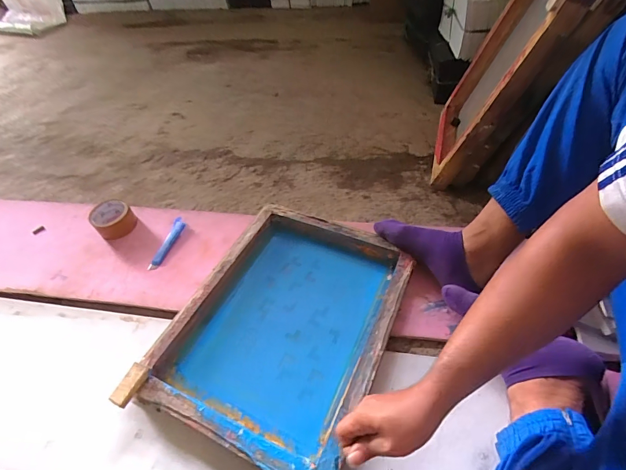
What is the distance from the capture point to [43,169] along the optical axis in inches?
39.65

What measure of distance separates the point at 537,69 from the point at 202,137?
2.743 feet

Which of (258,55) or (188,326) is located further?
(258,55)

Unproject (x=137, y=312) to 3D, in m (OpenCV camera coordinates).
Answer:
(-0.341, 0.151, 0.678)

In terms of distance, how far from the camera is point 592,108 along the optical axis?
49.1cm

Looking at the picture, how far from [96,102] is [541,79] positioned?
137.9 cm

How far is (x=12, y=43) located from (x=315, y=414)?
217.4cm

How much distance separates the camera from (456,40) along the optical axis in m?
1.041

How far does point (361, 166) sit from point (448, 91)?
41.5cm

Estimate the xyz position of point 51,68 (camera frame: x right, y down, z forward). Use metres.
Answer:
(-1.102, -0.704, 1.473)

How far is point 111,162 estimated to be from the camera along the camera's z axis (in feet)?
3.334

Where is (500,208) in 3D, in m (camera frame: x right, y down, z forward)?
(0.318, -0.045, 0.592)

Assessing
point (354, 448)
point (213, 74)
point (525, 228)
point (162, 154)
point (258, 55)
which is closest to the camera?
point (354, 448)

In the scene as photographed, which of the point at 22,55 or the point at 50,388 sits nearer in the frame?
the point at 50,388

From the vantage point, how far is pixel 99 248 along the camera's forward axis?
777 mm

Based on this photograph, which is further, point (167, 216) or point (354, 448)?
point (167, 216)

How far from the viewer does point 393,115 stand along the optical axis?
107.6 cm

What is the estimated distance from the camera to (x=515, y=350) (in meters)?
0.387

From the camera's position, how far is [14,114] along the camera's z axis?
1.224 metres

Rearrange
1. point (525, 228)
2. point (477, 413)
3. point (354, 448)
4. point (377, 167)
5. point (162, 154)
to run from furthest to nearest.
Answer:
point (162, 154) > point (377, 167) > point (525, 228) > point (477, 413) > point (354, 448)

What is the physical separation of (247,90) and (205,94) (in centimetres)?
16.2

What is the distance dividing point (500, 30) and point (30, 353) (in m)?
1.212

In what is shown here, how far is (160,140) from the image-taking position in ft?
3.506
